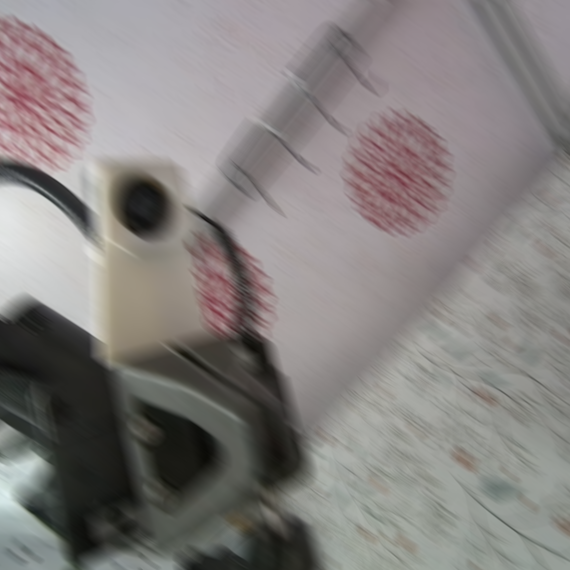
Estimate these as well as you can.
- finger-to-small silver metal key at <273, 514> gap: 0.8 centimeters
